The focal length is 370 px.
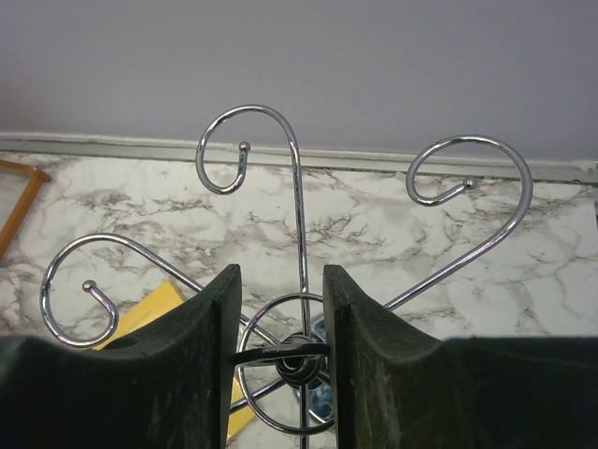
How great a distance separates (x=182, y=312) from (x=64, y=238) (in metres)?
0.60

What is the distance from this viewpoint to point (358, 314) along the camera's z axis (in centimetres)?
9.2

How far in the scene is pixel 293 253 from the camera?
0.51 m

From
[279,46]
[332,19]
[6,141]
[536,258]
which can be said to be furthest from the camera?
[6,141]

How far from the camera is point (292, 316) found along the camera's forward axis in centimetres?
48.2

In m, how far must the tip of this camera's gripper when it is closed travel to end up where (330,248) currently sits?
0.36

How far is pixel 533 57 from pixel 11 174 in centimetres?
79.8

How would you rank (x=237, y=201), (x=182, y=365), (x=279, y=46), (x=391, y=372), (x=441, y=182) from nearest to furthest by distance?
(x=391, y=372) → (x=182, y=365) → (x=279, y=46) → (x=441, y=182) → (x=237, y=201)

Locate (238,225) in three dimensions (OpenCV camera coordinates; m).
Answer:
(-0.091, -0.001, 0.542)

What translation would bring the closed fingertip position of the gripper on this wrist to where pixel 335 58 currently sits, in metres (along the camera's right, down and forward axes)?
(0.045, -0.203, 0.254)

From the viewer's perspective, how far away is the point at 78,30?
1.389ft

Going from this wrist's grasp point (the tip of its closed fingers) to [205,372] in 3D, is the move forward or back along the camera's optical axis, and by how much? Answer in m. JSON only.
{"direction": "back", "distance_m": 0.066}

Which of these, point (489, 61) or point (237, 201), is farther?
point (237, 201)

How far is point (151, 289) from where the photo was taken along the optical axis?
1.731 ft

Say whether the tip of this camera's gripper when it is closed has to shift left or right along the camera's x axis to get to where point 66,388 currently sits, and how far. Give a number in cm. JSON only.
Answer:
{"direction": "left", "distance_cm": 1.8}

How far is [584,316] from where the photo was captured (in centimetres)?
42.9

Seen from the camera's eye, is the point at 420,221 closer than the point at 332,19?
No

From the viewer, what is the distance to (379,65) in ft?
1.32

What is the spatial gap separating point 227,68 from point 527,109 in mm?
361

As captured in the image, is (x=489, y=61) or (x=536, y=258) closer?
(x=489, y=61)

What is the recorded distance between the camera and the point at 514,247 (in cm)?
47.0

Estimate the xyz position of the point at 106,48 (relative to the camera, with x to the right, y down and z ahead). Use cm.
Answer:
(-23.8, -21.7, 44.4)

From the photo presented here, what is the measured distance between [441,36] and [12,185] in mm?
711

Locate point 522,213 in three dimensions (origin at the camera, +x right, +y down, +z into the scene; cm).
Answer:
(29.2, -1.6, 48.0)

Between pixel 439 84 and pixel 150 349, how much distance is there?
17.05 inches

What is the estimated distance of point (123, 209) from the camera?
58.4cm

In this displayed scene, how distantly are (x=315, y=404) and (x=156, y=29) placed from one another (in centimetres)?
46.0
